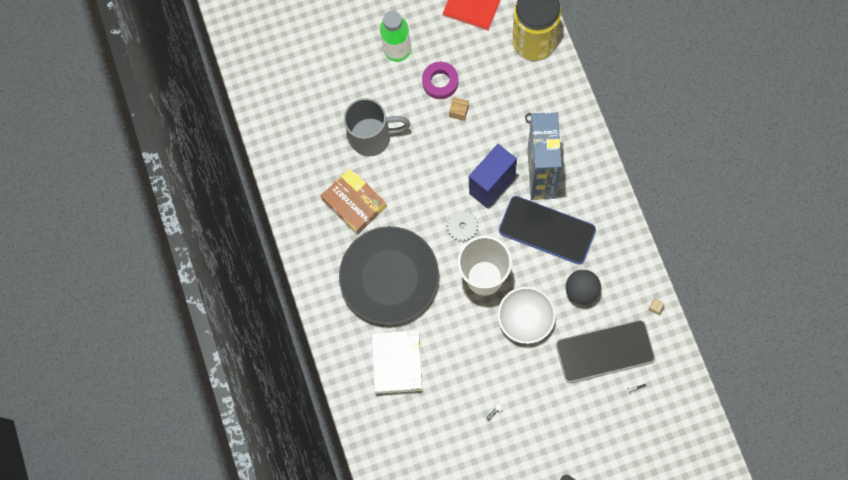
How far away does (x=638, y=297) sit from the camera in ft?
6.27

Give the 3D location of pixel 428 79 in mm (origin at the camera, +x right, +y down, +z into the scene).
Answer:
(8, -269, 1999)

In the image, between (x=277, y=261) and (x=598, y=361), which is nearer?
(x=598, y=361)

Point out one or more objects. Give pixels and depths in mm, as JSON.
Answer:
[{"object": "bowl", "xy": [526, 315], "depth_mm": 1907}, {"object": "phone", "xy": [547, 230], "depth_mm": 1936}]

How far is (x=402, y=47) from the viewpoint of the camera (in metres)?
1.98

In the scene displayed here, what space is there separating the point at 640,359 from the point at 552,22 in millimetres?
551

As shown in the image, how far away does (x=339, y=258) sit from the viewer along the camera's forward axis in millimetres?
1949

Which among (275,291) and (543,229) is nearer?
(543,229)

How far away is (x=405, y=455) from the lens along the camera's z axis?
6.120 feet

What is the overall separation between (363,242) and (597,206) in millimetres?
387

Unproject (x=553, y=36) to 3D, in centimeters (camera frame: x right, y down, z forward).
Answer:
(21.1, -33.2, 194.6)

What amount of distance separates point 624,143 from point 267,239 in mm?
827

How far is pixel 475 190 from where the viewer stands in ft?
6.28

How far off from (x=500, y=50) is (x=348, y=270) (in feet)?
1.51

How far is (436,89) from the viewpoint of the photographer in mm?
1994

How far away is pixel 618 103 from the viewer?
2698 mm

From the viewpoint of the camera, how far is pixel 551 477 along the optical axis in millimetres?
1846
